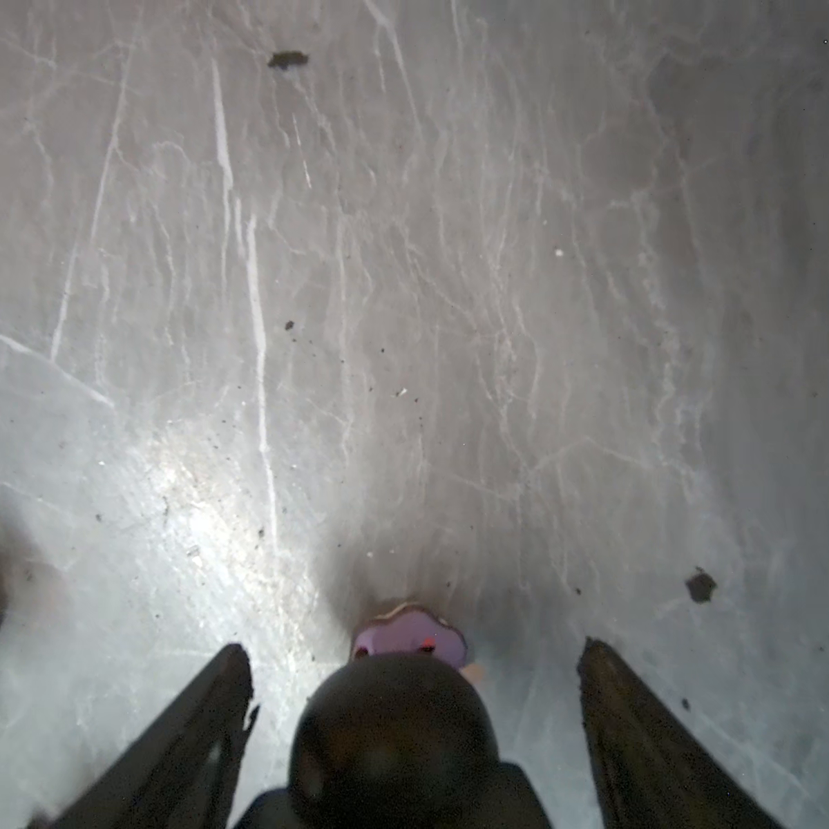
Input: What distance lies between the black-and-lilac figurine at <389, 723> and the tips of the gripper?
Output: 1.8 centimetres
